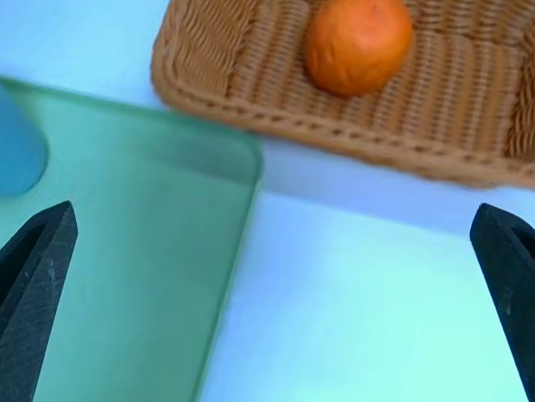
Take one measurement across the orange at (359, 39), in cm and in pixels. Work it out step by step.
Real size ≈ 7.3 cm
Edges: (304, 39), (412, 39)
Apparent size = 412 − 304 = 108 px
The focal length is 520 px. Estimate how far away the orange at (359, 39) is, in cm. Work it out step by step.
Distance from the camera = focal length × real size ÷ apparent size = 520 × 7.3 ÷ 108 = 35.1 cm
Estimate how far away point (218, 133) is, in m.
0.415
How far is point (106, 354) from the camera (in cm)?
37.4
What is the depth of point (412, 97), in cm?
40.6
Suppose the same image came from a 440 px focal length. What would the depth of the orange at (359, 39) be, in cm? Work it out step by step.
Distance from the camera = focal length × real size ÷ apparent size = 440 × 7.3 ÷ 108 = 29.7 cm
